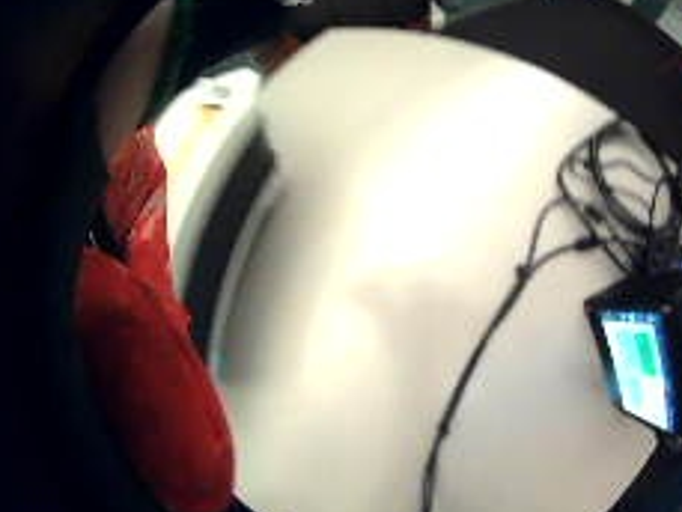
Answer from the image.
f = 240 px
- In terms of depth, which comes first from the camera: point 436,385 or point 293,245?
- Point 436,385 sits closer.
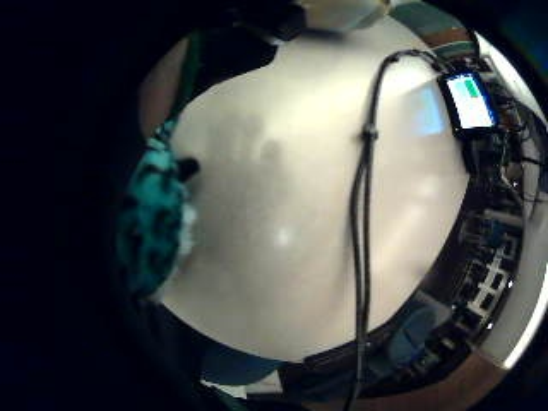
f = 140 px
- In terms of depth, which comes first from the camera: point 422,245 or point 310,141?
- Point 310,141 sits closer.
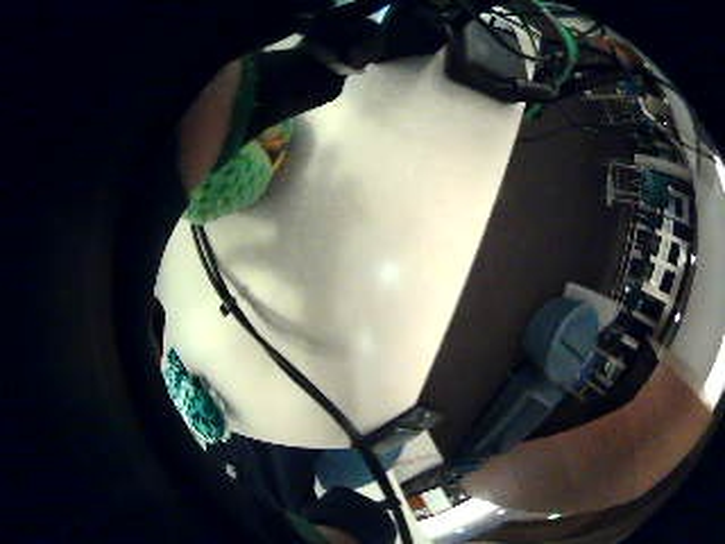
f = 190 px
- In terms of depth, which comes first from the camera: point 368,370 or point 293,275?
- Point 293,275 sits closer.
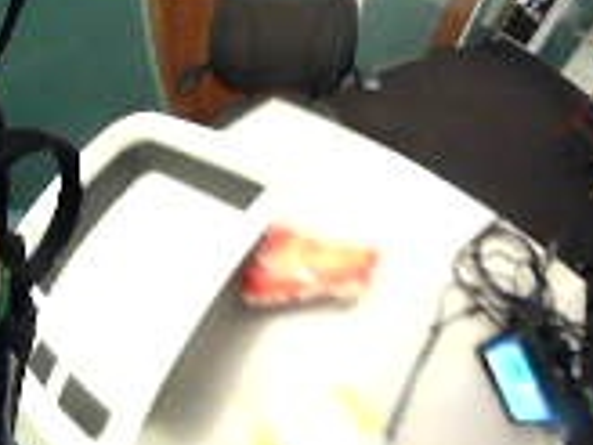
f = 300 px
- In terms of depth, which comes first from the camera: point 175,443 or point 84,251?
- Point 175,443 sits closer.
